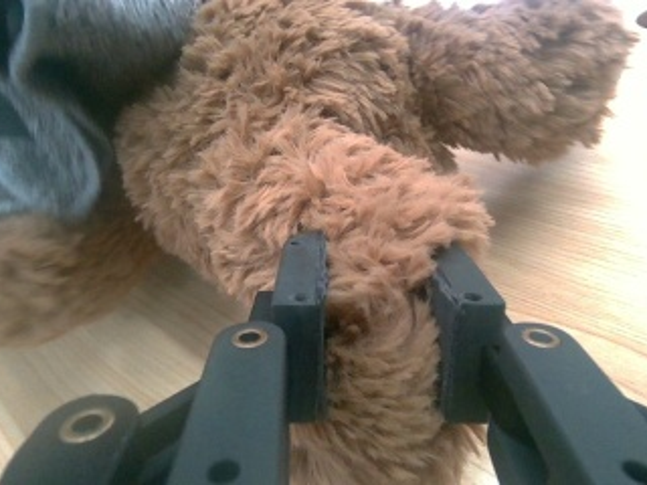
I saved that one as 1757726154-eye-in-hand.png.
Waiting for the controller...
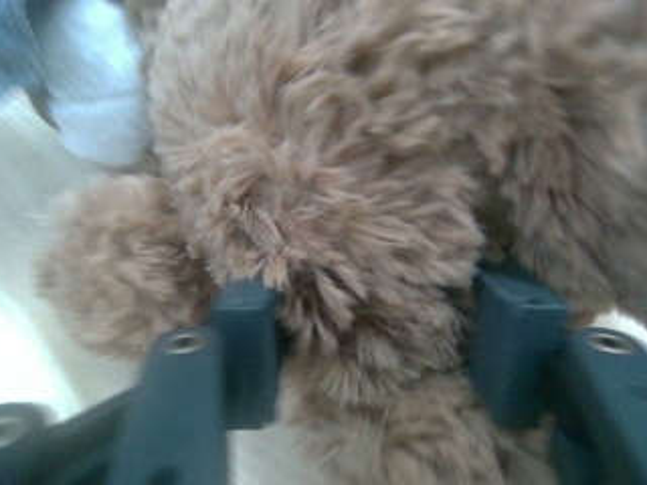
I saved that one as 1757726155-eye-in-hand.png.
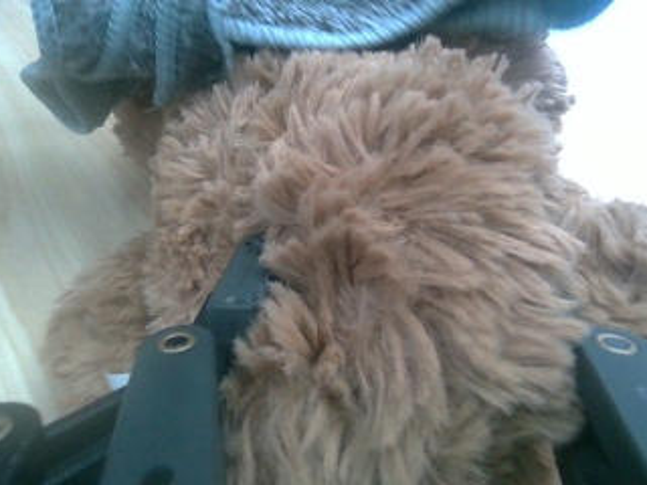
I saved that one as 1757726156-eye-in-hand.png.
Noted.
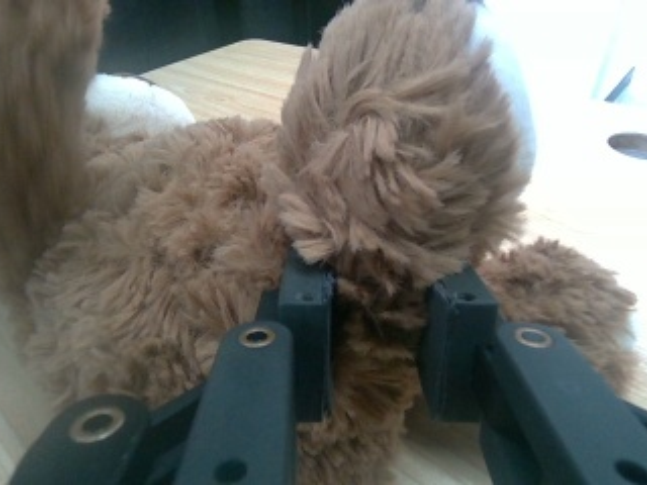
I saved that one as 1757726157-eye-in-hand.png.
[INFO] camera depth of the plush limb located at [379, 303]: 9.3 centimeters
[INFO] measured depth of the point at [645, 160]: 34.1 centimeters
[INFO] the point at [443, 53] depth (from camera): 8.5 centimeters
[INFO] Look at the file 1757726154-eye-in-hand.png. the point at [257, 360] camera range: 6.3 centimeters
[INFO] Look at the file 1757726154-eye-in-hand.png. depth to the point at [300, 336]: 7.3 centimeters
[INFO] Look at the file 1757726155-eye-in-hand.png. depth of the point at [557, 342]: 7.2 centimeters
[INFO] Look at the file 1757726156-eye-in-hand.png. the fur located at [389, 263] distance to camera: 7.9 centimeters
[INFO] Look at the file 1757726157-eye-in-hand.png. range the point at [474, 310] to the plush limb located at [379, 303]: 2.1 centimeters
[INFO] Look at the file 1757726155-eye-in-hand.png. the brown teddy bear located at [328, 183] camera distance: 8.5 centimeters
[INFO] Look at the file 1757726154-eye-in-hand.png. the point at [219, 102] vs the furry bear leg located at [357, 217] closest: the furry bear leg located at [357, 217]
